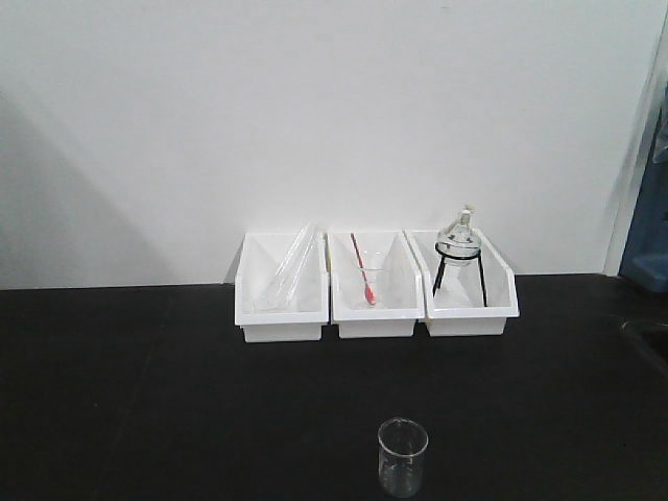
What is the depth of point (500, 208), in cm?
104.1
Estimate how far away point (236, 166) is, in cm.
96.9
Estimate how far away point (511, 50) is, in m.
0.92
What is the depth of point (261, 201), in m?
1.00
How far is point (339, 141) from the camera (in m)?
0.96
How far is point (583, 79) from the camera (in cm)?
94.8
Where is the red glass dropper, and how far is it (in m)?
(368, 291), 0.988 m
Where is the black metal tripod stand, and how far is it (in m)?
(438, 278), 1.056 m
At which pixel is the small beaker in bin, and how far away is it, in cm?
(371, 281), 101.2 cm
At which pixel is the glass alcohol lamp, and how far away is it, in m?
(459, 235), 0.916 m
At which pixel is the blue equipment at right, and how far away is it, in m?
(644, 266), 1.050 m
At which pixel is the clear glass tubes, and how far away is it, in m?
(286, 264), 1.027 m
